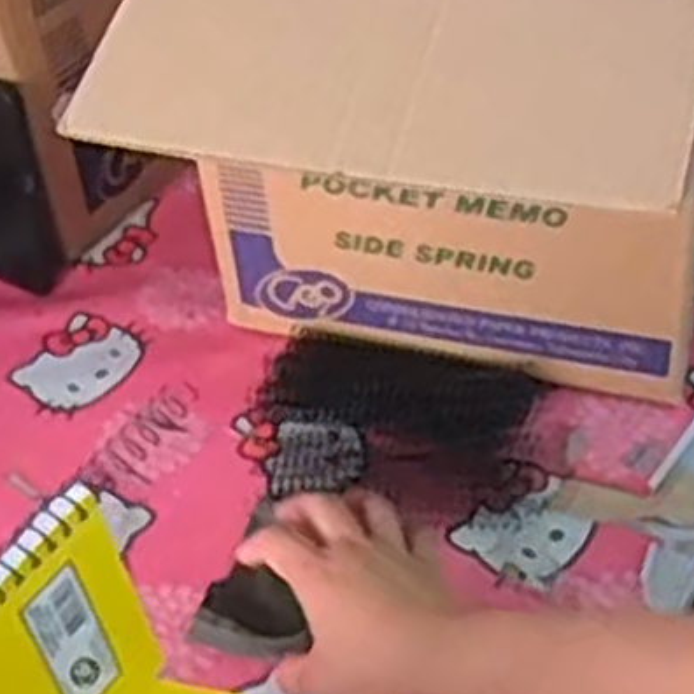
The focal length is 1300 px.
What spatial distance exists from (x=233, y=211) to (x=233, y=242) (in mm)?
29

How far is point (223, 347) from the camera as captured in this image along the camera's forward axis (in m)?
0.87

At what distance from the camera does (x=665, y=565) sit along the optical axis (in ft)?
2.36

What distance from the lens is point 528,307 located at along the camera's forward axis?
783 mm

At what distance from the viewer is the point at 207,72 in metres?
0.63

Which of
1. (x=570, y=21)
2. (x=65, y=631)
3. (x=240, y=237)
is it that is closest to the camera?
(x=65, y=631)

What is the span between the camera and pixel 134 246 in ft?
3.15

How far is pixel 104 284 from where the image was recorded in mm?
925

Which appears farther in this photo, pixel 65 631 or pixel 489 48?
pixel 489 48

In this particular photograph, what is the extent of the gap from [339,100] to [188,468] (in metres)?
0.28

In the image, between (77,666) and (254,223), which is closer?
(77,666)

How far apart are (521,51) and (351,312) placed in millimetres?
271

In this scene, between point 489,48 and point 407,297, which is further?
point 407,297

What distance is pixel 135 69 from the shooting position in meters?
0.63

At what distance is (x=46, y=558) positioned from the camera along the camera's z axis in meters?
0.37

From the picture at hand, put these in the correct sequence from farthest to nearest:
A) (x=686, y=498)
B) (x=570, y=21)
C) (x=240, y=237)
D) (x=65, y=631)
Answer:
(x=240, y=237) → (x=686, y=498) → (x=570, y=21) → (x=65, y=631)

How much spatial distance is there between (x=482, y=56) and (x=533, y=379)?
0.888 ft

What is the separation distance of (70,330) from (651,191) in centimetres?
47.3

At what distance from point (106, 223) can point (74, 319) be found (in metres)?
0.09

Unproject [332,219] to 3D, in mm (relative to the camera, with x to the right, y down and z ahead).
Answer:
(-9, -78, 786)

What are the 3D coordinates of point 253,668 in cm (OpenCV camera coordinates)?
(-4.8, 16.5, 69.0)

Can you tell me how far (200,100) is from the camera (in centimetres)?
62.2

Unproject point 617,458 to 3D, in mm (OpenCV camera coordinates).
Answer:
(161, 65, 780)
